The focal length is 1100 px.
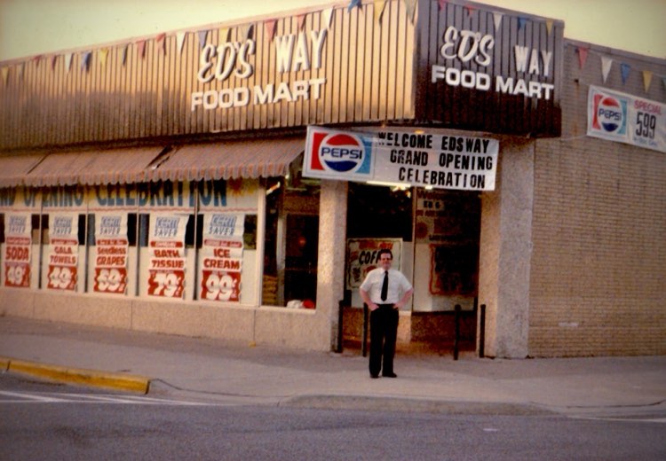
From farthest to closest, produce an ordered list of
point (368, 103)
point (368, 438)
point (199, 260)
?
point (199, 260)
point (368, 103)
point (368, 438)

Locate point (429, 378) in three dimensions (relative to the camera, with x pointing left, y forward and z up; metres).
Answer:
(-1.34, 15.37, -2.07)

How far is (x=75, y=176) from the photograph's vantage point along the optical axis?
2264 cm

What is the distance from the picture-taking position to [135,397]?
13.7m

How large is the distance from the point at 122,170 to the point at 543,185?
322 inches

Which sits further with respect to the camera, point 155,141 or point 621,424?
point 155,141

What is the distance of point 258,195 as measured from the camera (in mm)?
19828

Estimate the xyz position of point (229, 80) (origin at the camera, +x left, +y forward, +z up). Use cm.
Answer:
(187, 1988, 271)

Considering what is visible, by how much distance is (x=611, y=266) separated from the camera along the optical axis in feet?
66.4

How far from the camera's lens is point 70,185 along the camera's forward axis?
24.0 meters

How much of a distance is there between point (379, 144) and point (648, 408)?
6355 mm

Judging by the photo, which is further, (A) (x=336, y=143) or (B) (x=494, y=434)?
(A) (x=336, y=143)

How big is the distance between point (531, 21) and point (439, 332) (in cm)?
600

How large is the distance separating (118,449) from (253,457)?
120cm

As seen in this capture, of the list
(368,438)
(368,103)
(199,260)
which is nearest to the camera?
(368,438)

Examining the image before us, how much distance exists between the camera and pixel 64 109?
23766 mm

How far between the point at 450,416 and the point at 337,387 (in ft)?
6.14

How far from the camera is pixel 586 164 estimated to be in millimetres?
19719

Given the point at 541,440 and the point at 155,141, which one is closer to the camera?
the point at 541,440

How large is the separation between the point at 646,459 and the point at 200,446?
13.0ft

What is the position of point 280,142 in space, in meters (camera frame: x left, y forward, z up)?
(0.92, 19.20, 1.54)

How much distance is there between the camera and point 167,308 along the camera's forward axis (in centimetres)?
2119

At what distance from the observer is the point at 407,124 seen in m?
17.7
